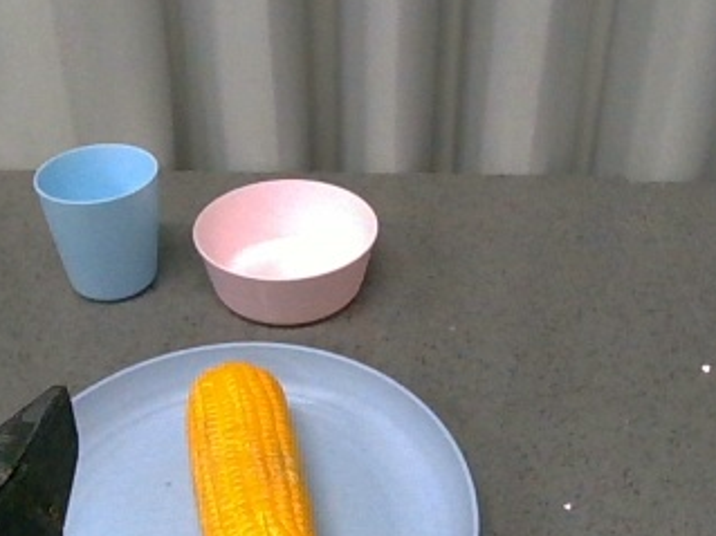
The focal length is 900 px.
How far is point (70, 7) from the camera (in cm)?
65.8
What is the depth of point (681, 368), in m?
0.523
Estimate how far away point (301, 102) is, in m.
0.731
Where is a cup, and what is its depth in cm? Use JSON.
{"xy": [102, 218], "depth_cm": 54.1}
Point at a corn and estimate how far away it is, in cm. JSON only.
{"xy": [252, 512], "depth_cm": 37.7}
